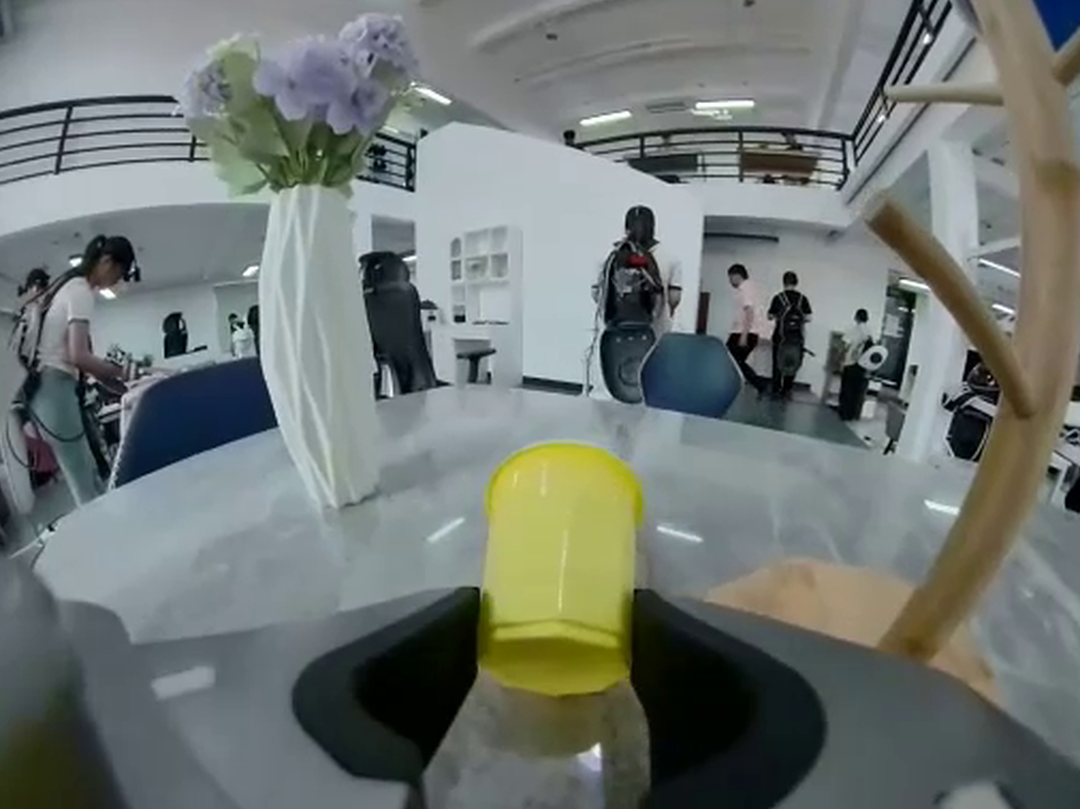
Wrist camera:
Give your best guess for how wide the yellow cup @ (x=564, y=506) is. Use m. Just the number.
0.048
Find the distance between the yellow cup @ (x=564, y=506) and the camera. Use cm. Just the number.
10.6
